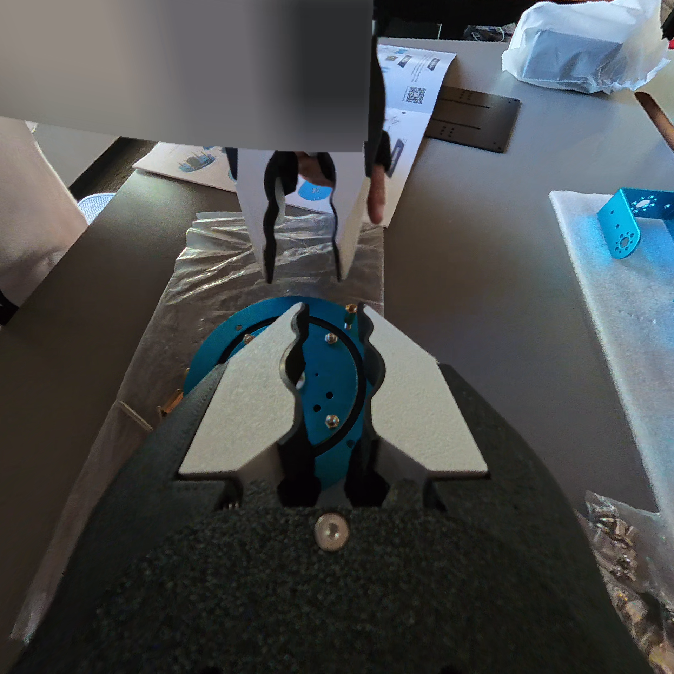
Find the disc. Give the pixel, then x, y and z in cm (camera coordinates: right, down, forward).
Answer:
(328,383), at (-0.5, 2.7, 16.4)

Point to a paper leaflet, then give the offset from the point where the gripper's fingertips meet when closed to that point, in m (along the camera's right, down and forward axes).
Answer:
(412,91), offset (0.095, -0.293, 0.202)

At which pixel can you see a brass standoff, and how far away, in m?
(350, 316), 0.173 m

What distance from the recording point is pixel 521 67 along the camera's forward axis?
384 millimetres

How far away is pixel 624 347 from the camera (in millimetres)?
196

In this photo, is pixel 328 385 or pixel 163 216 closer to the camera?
pixel 328 385

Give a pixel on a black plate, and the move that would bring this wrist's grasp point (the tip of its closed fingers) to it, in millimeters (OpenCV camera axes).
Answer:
(474,118), offset (171, -254, 197)

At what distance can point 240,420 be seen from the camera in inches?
2.95

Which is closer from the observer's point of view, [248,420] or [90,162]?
[248,420]

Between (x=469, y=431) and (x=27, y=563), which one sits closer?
(x=469, y=431)

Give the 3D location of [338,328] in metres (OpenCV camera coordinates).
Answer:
(0.001, -0.005, 0.182)

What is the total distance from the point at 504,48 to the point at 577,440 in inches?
23.73

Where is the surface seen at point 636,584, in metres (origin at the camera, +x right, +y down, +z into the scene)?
(0.142, 0.117, 0.134)

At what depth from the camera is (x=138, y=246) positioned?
0.253 meters

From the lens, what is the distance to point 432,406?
79 millimetres

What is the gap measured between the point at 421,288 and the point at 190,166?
28.3 cm

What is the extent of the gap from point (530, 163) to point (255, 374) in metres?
0.377

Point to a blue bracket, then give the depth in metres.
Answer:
(623, 233), 0.227 metres

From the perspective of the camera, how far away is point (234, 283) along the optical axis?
23.1 cm

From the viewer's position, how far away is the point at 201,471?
0.063m

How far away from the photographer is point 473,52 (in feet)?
1.464

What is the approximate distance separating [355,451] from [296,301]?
10.2cm
